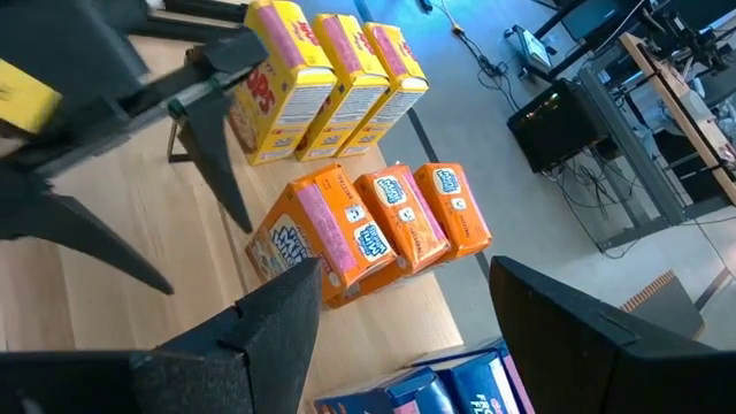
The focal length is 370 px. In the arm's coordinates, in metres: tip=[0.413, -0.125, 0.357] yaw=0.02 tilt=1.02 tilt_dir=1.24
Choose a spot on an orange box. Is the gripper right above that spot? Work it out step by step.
Orange box: pixel (317, 224)
Spot straight below the gripper: (296, 339)
Offset right in the picture ≈ 0.005 m
Offset up in the picture ≈ 0.066 m
Picture right, in the arm's axes = (cos(yaw), sin(yaw)) = (cos(0.02), sin(0.02)) = (1.000, 0.020)
Picture up, in the arm's axes = (-sin(yaw), cos(yaw)) = (-0.020, 1.000)
Move = offset right * picture right + offset up * picture up = 0.005 * (1.000, 0.020) + 0.066 * (-0.020, 1.000) = (0.004, 0.066) m
Goal = tip + move = (0.413, -0.125) + (0.004, 0.066) = (0.417, -0.059) m
Length of the move = sqrt(0.004^2 + 0.066^2) = 0.066 m
Lined up (within 0.02 m)? 0.066 >= 0.02, so no
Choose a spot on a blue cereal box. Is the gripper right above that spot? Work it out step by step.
Blue cereal box: pixel (407, 391)
Spot straight below the gripper: (296, 339)
Offset right in the picture ≈ 0.064 m
Offset up in the picture ≈ -0.019 m
Picture right, in the arm's axes = (cos(yaw), sin(yaw)) = (cos(0.02), sin(0.02)) = (1.000, 0.020)
Picture up, in the arm's axes = (-sin(yaw), cos(yaw)) = (-0.020, 1.000)
Move = offset right * picture right + offset up * picture up = 0.064 * (1.000, 0.020) + (-0.019) * (-0.020, 1.000) = (0.064, -0.018) m
Goal = tip + move = (0.413, -0.125) + (0.064, -0.018) = (0.477, -0.143) m
Length of the move = sqrt(0.064^2 + (-0.018)^2) = 0.066 m
Lined up (within 0.02 m)? 0.066 >= 0.02, so no
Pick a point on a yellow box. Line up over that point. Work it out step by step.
Yellow box: pixel (409, 85)
Spot straight below the gripper: (296, 339)
Offset right in the picture ≈ 0.075 m
Offset up in the picture ≈ 0.224 m
Picture right, in the arm's axes = (cos(yaw), sin(yaw)) = (cos(0.02), sin(0.02)) = (1.000, 0.020)
Picture up, in the arm's axes = (-sin(yaw), cos(yaw)) = (-0.020, 1.000)
Move = offset right * picture right + offset up * picture up = 0.075 * (1.000, 0.020) + 0.224 * (-0.020, 1.000) = (0.071, 0.226) m
Goal = tip + move = (0.413, -0.125) + (0.071, 0.226) = (0.484, 0.101) m
Length of the move = sqrt(0.071^2 + 0.226^2) = 0.237 m
Lined up before the move (within 0.02 m)? 0.237 >= 0.02, so no
